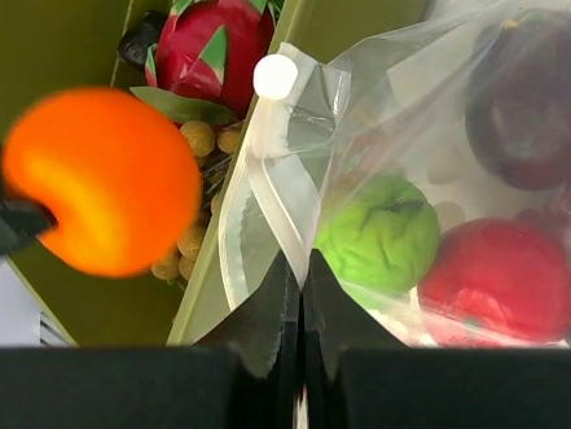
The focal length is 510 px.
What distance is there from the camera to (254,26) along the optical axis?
0.34 meters

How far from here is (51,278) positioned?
405mm

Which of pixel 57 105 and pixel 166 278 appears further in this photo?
pixel 166 278

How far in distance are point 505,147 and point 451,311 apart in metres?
0.10

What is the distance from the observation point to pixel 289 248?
0.13m

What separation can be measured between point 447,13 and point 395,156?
0.420 feet

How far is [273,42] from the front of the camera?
220 millimetres

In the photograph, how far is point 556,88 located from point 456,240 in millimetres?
114

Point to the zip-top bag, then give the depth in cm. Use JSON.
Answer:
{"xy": [496, 44], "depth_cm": 28.7}

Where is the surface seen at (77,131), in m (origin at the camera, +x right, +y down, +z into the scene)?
(-0.074, -0.030, 0.182)

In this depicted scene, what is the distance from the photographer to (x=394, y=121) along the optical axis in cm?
26.4

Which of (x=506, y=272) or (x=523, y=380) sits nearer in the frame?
(x=523, y=380)

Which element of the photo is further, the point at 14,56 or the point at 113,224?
the point at 14,56

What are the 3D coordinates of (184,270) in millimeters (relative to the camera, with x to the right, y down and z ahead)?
(-72, 40, 370)

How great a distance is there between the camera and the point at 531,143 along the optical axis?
10.94 inches

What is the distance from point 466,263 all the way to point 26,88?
369 millimetres

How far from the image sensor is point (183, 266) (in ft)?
1.21

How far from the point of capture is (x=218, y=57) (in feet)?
1.09
